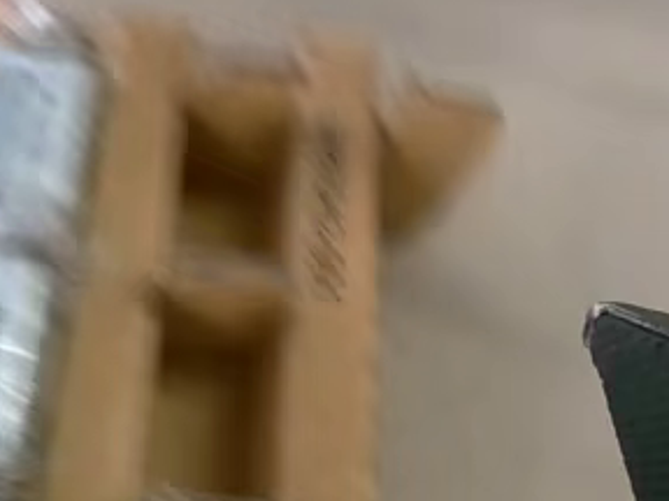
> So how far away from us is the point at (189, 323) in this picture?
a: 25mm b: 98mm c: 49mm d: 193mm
d
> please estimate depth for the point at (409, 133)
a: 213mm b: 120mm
a
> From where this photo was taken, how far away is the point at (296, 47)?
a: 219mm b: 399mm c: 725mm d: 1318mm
a
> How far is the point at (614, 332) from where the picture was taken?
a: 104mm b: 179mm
a
